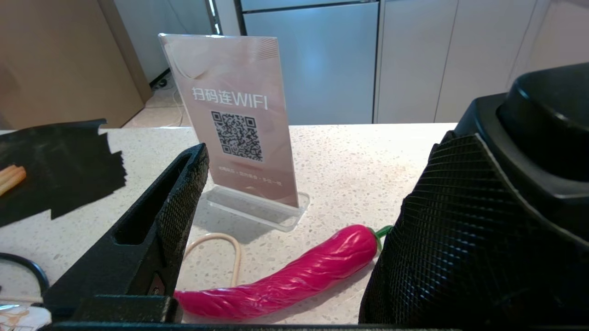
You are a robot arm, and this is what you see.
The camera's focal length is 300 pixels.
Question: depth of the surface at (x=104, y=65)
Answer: Looks like 230 centimetres.

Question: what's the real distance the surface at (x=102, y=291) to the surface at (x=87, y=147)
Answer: Roughly 46 centimetres in a straight line.

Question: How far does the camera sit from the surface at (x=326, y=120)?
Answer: Roughly 167 centimetres from the viewpoint.

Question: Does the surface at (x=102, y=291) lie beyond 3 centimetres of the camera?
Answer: Yes.

